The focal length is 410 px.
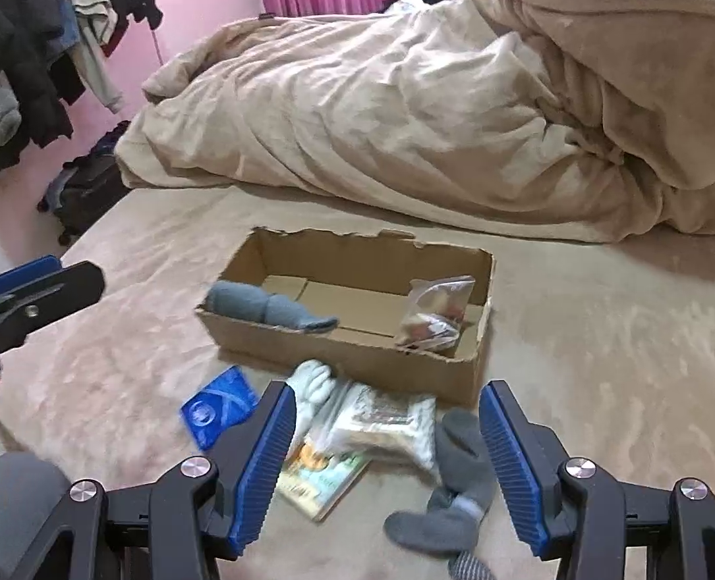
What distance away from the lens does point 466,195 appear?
0.467 m

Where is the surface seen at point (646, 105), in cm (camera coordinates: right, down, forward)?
(29.6, -19.2, 31.1)

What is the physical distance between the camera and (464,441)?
0.267 meters

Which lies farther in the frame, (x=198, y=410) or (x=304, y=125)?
(x=304, y=125)

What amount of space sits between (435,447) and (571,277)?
0.861ft

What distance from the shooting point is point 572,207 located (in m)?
0.437

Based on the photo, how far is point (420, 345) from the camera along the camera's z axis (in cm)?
32.7

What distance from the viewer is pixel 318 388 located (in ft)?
1.027

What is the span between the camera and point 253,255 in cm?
43.5

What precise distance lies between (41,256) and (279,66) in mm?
1602

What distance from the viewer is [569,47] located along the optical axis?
351 mm

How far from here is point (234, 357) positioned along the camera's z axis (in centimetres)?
39.8

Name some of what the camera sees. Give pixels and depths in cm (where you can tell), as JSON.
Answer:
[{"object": "rack", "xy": [31, 43]}, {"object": "blue packet", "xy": [216, 406], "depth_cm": 33.8}, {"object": "rolled grey-blue sock", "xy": [269, 307], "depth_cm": 33.5}, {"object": "bunched beige duvet", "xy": [493, 115], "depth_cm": 40.2}, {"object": "clear snack bag", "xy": [437, 313]}, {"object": "cardboard box", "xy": [368, 355], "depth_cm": 30.6}]

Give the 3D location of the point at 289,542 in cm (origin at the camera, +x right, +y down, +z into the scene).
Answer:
(-5.6, 19.6, 27.0)

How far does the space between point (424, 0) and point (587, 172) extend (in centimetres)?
87.1

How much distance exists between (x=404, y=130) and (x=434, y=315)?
255 millimetres

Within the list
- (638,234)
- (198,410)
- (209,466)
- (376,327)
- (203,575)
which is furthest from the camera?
(638,234)

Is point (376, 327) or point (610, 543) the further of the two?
point (376, 327)
